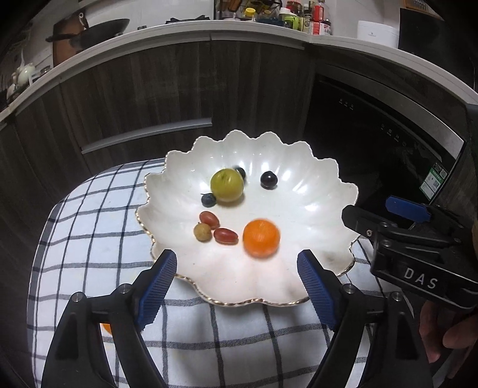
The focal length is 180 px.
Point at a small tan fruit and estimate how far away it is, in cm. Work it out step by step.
Pixel: (202, 232)
Endpoints: (202, 223), (202, 242)
Span in the image = 242 - 223 = 19 px
Real span: about 2.4 cm
Depth = focal length * real span / span in the image = 180 * 2.4 / 19 = 22.7 cm
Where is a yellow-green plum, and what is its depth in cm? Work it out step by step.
Pixel: (226, 184)
Endpoints: (227, 168), (227, 203)
Span in the image = 203 - 168 = 35 px
Real span: about 5.0 cm
Depth = focal length * real span / span in the image = 180 * 5.0 / 35 = 25.7 cm
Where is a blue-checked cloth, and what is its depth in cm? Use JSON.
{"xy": [89, 254], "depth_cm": 20.5}
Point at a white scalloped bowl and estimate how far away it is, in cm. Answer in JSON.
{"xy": [314, 191], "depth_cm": 27.1}
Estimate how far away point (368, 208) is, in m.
0.47
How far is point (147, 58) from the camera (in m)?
0.41
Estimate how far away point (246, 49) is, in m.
0.47
